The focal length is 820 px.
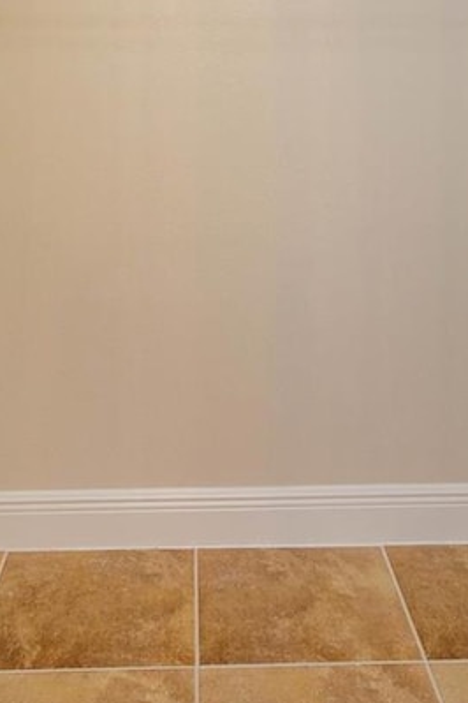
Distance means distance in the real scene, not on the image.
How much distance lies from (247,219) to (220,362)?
1.18 ft

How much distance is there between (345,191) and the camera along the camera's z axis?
1982mm

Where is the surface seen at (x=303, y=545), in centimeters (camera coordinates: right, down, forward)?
(17, 45, 218)

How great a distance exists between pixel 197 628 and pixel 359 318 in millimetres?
776

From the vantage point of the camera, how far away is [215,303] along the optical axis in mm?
2044

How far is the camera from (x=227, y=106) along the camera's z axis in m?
1.92

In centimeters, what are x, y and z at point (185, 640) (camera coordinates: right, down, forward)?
(-10, 57, 187)

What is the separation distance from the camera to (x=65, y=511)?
2.14 metres

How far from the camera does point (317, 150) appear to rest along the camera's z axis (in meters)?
1.95

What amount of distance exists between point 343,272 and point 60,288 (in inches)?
27.5

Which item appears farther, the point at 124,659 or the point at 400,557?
the point at 400,557

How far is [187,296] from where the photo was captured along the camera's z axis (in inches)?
80.1

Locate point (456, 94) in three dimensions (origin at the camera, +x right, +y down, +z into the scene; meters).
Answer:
(0.55, -0.63, 1.93)

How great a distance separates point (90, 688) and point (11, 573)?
0.43 meters

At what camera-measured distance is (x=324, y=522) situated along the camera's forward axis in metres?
2.18

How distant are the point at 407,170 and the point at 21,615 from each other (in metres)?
1.33

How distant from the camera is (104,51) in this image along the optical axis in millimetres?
1860

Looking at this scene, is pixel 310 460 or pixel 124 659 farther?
pixel 310 460

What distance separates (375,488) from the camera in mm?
2169

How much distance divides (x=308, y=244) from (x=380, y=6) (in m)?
0.61
